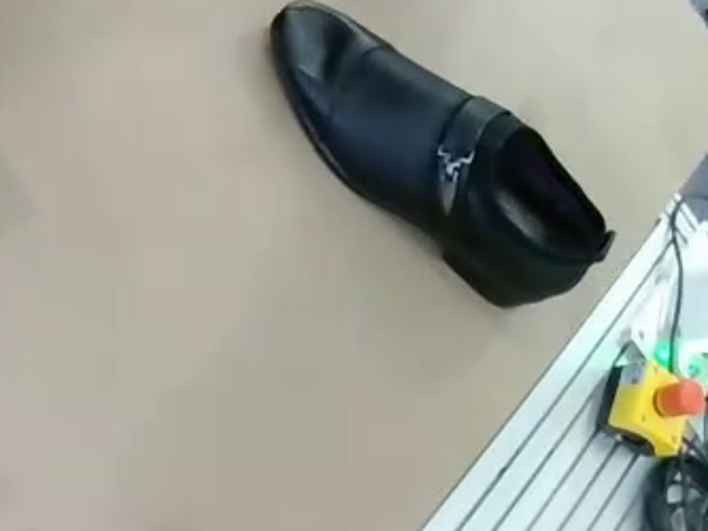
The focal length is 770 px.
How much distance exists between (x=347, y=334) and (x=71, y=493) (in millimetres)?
202

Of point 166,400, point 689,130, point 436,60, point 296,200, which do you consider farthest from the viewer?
point 689,130

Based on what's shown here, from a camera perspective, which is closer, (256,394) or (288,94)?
(256,394)

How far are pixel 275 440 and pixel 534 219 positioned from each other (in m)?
0.221

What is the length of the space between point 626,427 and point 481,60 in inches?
15.29

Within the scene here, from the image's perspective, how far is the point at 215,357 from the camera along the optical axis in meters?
0.454

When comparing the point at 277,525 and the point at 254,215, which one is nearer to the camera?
the point at 277,525

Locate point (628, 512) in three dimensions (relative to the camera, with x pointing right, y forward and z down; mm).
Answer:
(293, 754, 259)

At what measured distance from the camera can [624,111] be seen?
0.702m

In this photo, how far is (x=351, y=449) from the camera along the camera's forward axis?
47.8cm

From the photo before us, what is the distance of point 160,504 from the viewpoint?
1.355ft

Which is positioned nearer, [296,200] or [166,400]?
[166,400]

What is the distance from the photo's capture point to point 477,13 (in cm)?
64.3

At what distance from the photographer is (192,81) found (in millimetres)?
497

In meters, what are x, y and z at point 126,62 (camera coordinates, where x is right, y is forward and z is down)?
(-0.147, 0.479, -0.135)

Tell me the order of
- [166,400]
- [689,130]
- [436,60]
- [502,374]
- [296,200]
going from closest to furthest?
[166,400]
[296,200]
[502,374]
[436,60]
[689,130]

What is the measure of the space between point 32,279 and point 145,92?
0.143m

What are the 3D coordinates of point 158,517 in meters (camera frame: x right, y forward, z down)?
(-0.112, 0.410, 0.140)

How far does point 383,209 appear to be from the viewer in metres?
0.534

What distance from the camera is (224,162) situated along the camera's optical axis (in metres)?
0.492

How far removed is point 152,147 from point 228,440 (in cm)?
18.8

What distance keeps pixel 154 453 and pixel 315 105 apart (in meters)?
0.247

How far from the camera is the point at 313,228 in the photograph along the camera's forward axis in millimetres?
509
